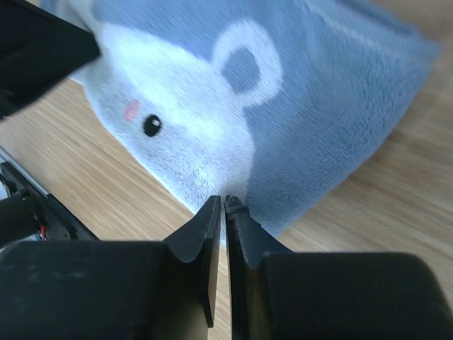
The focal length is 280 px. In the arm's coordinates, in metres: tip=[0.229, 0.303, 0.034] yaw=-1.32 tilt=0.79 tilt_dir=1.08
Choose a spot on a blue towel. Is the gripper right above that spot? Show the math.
Blue towel: at (255, 100)
Spot straight below the gripper: (227, 199)
Offset right in the image ≈ 0.013 m
Offset up in the image ≈ 0.054 m
Image right, in the arm's axes = (cos(yaw), sin(yaw)) = (cos(-1.32), sin(-1.32)) = (0.248, -0.969)
Image up, in the arm's axes = (-sin(yaw), cos(yaw)) = (0.969, 0.248)
Move = offset right × image right + offset up × image up = 0.013 × (0.248, -0.969) + 0.054 × (0.969, 0.248) = (0.056, 0.001) m
Goal = tip + move = (0.229, 0.303) + (0.056, 0.001) = (0.285, 0.304) m
Distance to move = √(0.056² + 0.001²) = 0.056 m
Lined up (within 0.02 m)? 0.056 ≥ 0.02, so no
